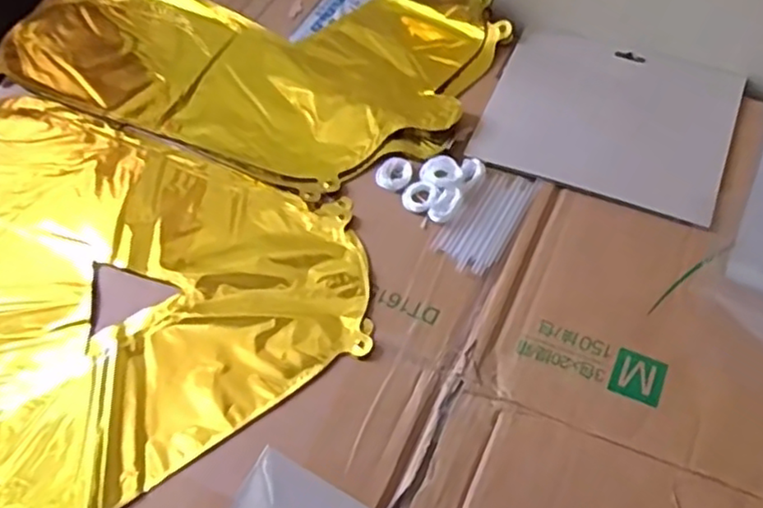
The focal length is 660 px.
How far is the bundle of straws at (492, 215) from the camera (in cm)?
48.7
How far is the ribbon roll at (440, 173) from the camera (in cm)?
50.3
